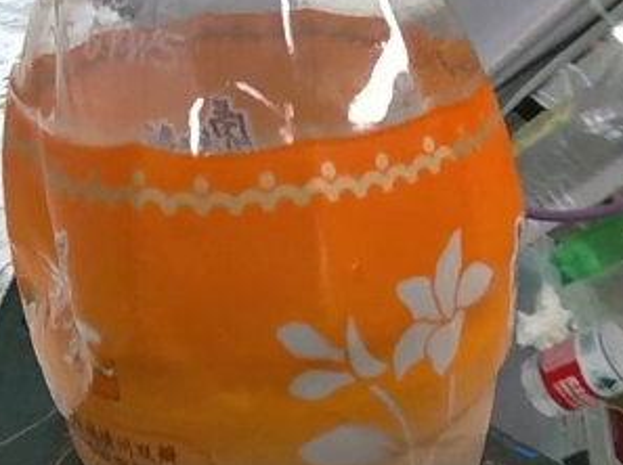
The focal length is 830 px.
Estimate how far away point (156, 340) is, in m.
0.070
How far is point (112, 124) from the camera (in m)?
0.070
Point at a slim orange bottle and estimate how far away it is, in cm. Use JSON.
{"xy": [263, 189], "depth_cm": 6.7}
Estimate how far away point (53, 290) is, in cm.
7.7
